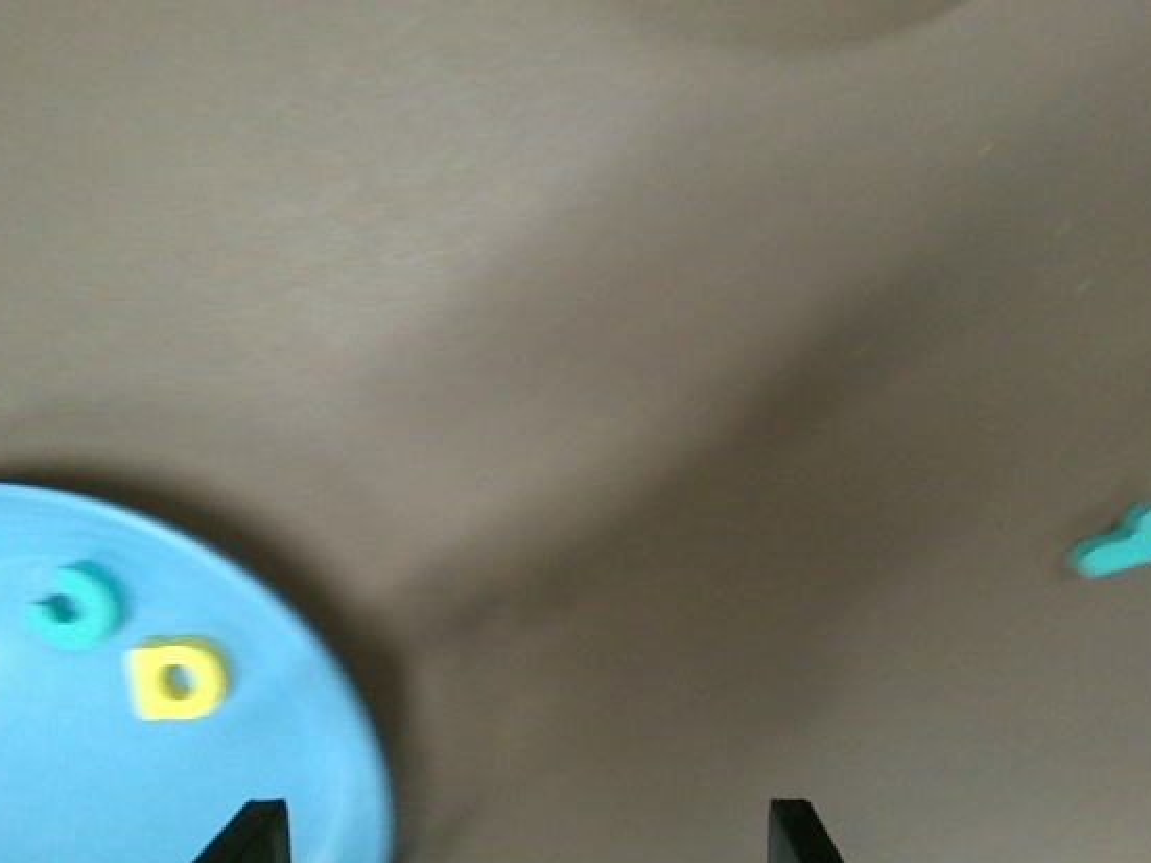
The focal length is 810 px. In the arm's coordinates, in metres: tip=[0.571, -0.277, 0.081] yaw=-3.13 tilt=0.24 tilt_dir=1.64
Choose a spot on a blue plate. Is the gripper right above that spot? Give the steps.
Blue plate: pixel (63, 799)
Spot straight below the gripper: (543, 622)
Offset right in the image ≈ -0.155 m
Offset up in the image ≈ -0.052 m
Image right, in the arm's axes = (cos(yaw), sin(yaw)) = (cos(-3.13), sin(-3.13)) = (-1.000, -0.012)
Image up, in the arm's axes = (-sin(yaw), cos(yaw)) = (0.012, -1.000)
Move = offset right × image right + offset up × image up = -0.155 × (-1.000, -0.012) + (-0.052) × (0.012, -1.000) = (0.154, 0.054) m
Target = tip + move = (0.571, -0.277) + (0.154, 0.054) = (0.725, -0.223) m
Distance to move = √(0.154² + 0.054²) = 0.163 m
Lined up (within 0.02 m)? 0.163 ≥ 0.02, so no
